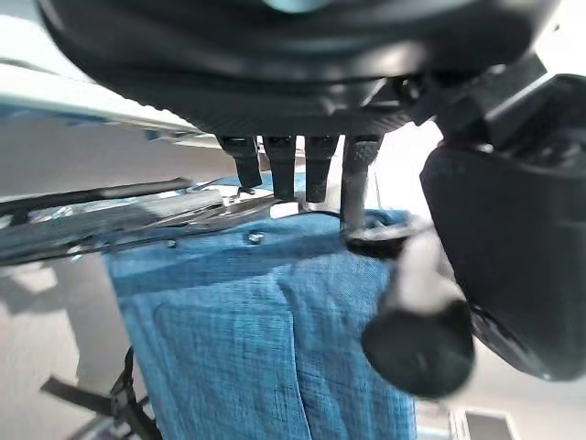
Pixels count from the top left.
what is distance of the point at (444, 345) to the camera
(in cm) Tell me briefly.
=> The estimated depth of the point at (444, 345) from the camera is 8cm.
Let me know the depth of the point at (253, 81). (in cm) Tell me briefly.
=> Seen from the camera, the point at (253, 81) lies at a depth of 6cm.
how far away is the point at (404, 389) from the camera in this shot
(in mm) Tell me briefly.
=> The point at (404, 389) sits 89mm from the camera.
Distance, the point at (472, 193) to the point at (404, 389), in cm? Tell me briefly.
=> The segment joining the point at (472, 193) and the point at (404, 389) has a length of 6cm.
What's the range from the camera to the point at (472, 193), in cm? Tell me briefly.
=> From the viewpoint of this photo, the point at (472, 193) is 7cm away.
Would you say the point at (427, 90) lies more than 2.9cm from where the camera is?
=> Yes.
